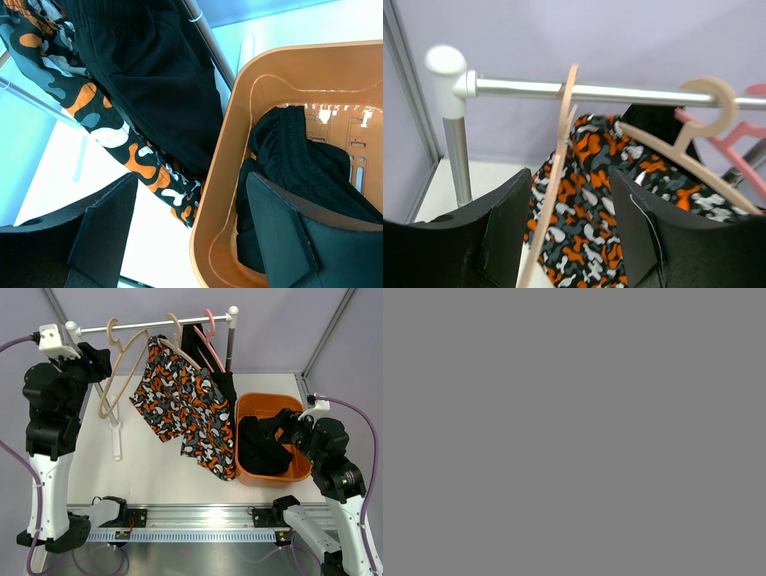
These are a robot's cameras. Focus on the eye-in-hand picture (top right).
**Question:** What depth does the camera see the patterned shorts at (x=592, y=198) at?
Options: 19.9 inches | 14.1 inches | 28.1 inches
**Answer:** 19.9 inches

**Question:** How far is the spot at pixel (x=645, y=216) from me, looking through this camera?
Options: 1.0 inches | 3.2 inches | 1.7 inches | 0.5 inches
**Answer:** 3.2 inches

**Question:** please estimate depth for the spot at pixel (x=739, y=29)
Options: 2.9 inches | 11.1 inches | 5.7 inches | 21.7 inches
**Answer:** 21.7 inches

